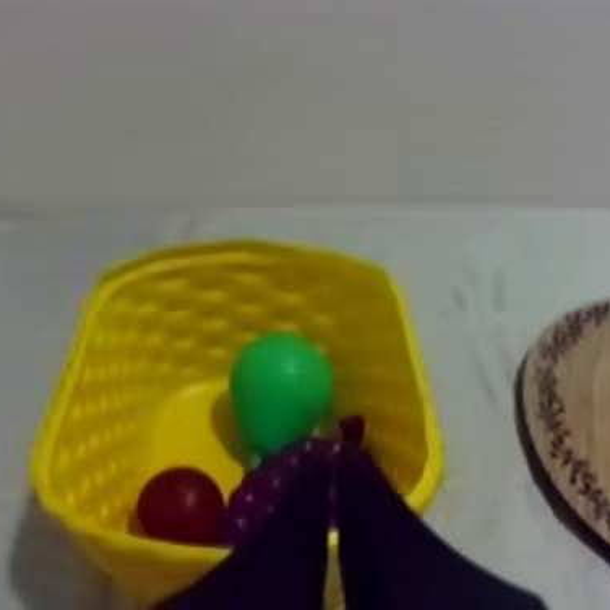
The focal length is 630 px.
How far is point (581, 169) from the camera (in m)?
0.700
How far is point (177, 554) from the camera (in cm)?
21.6
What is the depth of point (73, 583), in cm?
31.9
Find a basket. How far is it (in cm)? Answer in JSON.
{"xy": [140, 420], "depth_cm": 40.2}
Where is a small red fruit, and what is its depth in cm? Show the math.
Location: (180, 505)
Opposite edges: (140, 496), (225, 513)
Size in the image = √((225 - 140)² + (513 - 496)²) = 87 px
Physical size ≈ 4.6 cm
Depth = focal length · physical size / size in the image = 630 · 4.6 / 87 = 33.3 cm
